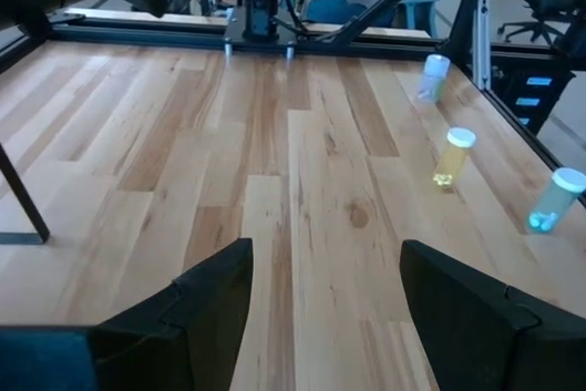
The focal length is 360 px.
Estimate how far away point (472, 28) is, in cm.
61.5
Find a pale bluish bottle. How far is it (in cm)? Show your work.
Pixel: (568, 185)
Endpoints: (530, 229), (578, 171)
Size in pixels = sqrt((578 - 530)**2 + (229 - 171)**2) = 75 px
Real size ~ 6.9 cm
Depth = focal length * real size / size in pixels = 360 * 6.9 / 75 = 33.1 cm
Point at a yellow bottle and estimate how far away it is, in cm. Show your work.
Pixel: (460, 136)
Endpoints: (437, 184), (465, 128)
Size in pixels = sqrt((465 - 437)**2 + (184 - 128)**2) = 63 px
Real size ~ 6.5 cm
Depth = focal length * real size / size in pixels = 360 * 6.5 / 63 = 37.1 cm
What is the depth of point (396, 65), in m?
0.642
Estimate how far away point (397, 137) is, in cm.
46.0
